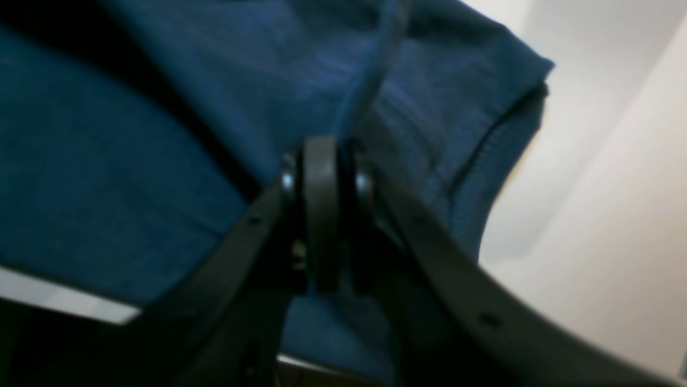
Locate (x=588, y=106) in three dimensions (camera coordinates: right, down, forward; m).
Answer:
(0.172, -0.061, 0.258)

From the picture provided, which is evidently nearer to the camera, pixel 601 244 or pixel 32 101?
pixel 32 101

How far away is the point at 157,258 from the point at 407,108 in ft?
0.441

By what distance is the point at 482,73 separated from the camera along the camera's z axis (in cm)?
20.4

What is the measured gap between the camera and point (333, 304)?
18.8 cm

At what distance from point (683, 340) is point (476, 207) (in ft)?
0.796

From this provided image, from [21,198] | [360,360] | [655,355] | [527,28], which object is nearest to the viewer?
[21,198]

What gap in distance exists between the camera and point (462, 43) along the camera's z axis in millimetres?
202

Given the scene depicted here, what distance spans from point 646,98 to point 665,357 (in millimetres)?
203

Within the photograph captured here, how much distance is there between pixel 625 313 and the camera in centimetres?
27.3

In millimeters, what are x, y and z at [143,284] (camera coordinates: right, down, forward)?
(-89, 40, 162)

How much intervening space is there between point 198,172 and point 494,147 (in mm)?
161

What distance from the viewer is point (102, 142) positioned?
0.162 meters

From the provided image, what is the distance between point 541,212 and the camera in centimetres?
24.7

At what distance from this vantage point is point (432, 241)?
0.076 metres

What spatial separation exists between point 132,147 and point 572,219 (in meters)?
0.273

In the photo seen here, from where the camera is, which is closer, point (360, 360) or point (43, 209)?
point (43, 209)

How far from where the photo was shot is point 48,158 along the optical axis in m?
0.156

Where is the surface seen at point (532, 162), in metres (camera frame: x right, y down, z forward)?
(0.125, -0.020, 0.244)

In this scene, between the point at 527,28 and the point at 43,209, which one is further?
the point at 527,28

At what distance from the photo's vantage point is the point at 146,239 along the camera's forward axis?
0.164 metres

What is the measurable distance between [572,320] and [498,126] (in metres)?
0.153

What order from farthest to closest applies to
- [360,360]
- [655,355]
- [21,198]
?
[655,355]
[360,360]
[21,198]
